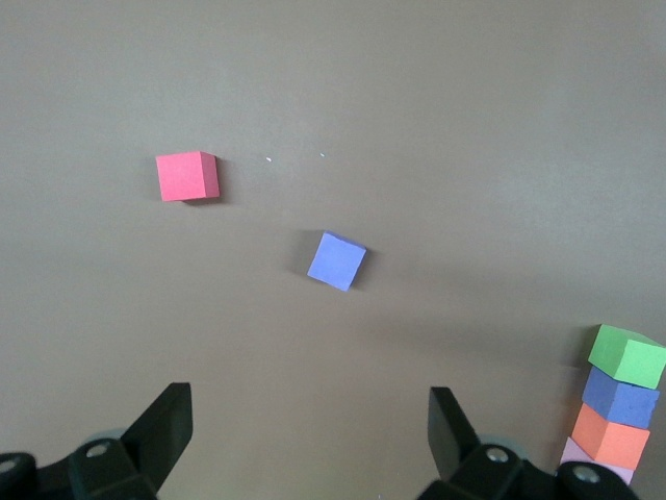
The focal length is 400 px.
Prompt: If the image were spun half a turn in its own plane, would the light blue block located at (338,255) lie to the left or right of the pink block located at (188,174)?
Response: Left.

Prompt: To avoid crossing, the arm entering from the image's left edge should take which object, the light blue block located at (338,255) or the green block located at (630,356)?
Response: The light blue block.

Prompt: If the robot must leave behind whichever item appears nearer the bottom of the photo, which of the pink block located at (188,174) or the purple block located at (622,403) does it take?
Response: The pink block.

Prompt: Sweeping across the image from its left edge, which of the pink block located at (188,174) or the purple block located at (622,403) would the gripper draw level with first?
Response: The pink block.

